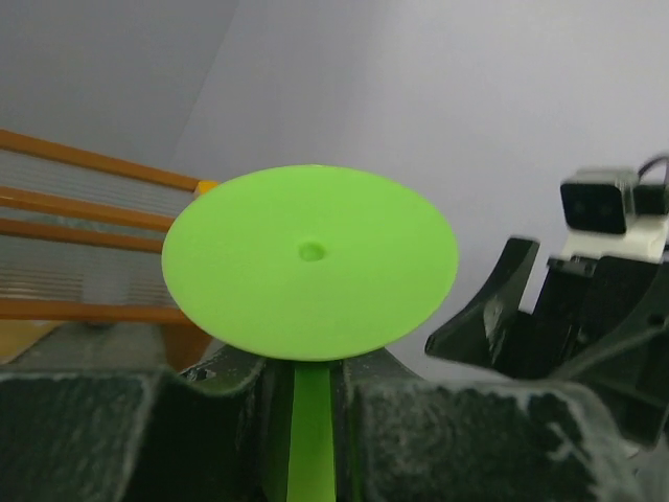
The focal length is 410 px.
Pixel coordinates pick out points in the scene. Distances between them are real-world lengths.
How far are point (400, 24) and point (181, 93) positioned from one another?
42.8 cm

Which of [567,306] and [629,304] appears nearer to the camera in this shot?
[629,304]

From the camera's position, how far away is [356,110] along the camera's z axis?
2.261 feet

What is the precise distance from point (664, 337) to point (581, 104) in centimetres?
47.8

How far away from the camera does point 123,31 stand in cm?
62.0

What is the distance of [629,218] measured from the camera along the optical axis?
26.3 cm

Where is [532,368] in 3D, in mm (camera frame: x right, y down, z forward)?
(132, 76, 270)

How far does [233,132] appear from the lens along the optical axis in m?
0.802

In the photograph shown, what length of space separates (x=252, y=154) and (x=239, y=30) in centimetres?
22.2

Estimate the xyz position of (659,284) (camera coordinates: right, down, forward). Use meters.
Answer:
(0.178, 0.017, 0.221)

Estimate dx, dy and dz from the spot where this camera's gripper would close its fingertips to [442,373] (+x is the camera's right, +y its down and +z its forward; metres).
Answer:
(0.191, 0.193, 0.571)

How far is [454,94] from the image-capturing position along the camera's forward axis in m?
0.627

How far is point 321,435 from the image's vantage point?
0.309 feet

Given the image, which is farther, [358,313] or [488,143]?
[488,143]

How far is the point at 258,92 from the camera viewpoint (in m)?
0.759

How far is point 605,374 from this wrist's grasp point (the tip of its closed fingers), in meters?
0.153

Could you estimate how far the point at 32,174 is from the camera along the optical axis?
35.9 cm

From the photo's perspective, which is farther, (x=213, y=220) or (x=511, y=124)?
(x=511, y=124)

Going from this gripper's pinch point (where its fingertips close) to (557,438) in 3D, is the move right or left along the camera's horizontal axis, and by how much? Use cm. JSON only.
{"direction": "right", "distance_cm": 1.6}

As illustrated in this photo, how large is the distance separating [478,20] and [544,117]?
17.2 centimetres

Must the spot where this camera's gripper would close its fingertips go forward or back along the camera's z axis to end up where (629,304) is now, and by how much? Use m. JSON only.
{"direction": "forward", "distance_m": 0.086}

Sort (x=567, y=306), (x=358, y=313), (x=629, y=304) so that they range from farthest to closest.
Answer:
(x=567, y=306) → (x=629, y=304) → (x=358, y=313)

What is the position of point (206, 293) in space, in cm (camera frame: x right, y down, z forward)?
(-2.8, 0.9, 9.1)

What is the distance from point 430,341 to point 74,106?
67.8 cm

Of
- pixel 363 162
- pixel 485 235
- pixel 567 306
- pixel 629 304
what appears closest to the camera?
pixel 629 304

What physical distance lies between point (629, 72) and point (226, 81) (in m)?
0.657

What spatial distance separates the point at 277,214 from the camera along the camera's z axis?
0.365 ft
